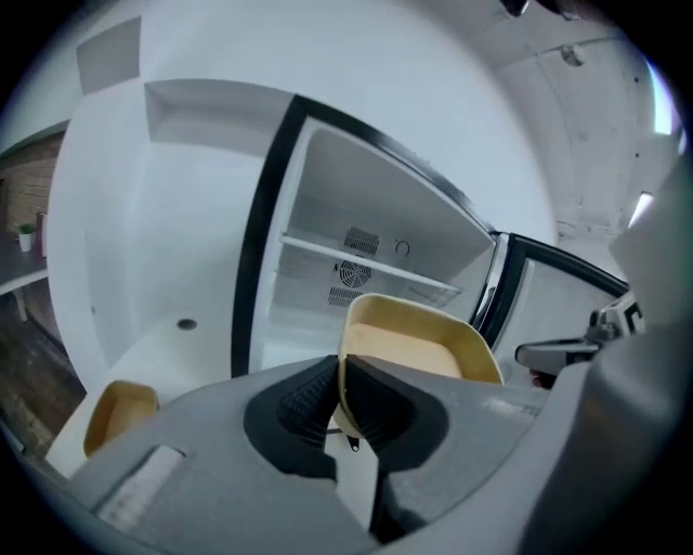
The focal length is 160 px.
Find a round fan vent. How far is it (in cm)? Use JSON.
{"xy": [354, 274], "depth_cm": 40.1}
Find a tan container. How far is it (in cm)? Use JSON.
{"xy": [409, 334], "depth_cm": 16.7}
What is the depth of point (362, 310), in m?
0.150
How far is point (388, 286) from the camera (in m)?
0.450
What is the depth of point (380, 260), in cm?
42.2
